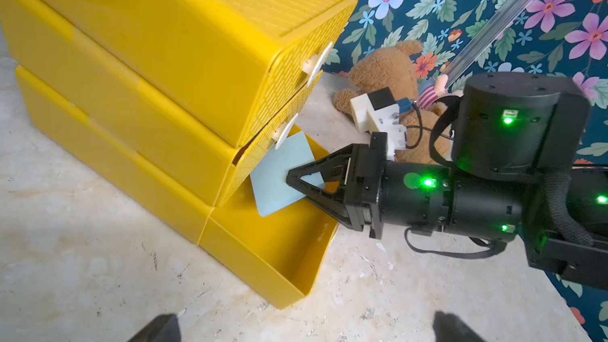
[request] If we only count the gripper's forward direction, how far is the light blue sticky note from the fingertips? No need to be exact.
[reply] I'd say 189 mm.
[request] For alignment with the light blue sticky note, would you move the gripper left or right?
[reply] Left, that's it.
